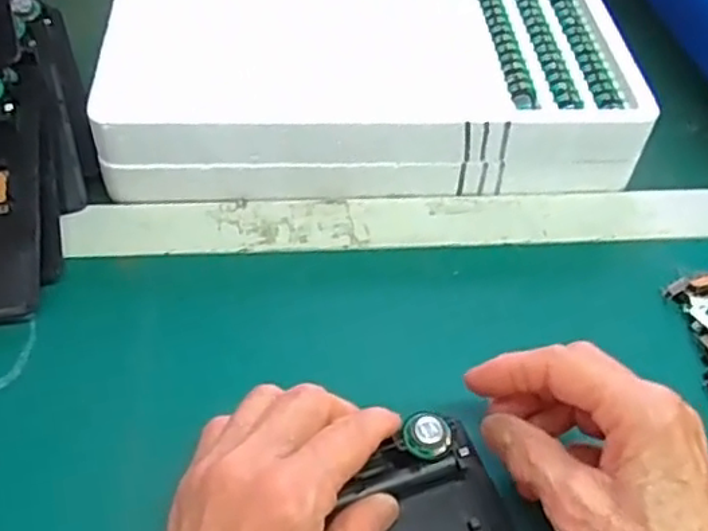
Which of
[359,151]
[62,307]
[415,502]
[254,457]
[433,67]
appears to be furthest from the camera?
[433,67]

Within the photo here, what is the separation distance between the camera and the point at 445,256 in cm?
42.5

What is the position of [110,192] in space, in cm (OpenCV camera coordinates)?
(-14.2, -4.3, 43.7)

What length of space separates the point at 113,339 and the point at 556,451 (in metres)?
0.219

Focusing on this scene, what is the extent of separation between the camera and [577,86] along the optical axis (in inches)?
17.80

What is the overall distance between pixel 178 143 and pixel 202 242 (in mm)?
57

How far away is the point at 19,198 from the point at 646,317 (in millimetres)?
333

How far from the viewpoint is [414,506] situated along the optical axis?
323 millimetres

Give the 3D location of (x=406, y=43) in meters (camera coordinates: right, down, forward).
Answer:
(0.034, -0.146, 0.489)

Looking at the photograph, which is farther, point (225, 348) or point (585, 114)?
point (585, 114)

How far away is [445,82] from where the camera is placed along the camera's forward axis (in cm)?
45.8

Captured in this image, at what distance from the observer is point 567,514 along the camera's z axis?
276 mm

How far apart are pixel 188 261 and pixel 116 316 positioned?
4.9cm

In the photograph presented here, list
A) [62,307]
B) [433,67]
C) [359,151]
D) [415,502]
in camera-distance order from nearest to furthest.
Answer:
[415,502] < [62,307] < [359,151] < [433,67]

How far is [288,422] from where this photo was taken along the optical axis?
29.3cm

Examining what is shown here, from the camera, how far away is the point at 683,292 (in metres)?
0.408

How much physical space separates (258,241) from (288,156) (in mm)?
50

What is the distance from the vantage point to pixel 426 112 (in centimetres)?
43.0

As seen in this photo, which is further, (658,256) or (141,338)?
(658,256)

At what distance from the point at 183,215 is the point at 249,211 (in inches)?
1.48

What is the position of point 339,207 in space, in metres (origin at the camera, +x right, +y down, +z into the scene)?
(-0.009, -0.034, 0.440)

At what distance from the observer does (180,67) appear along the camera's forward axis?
0.443 m
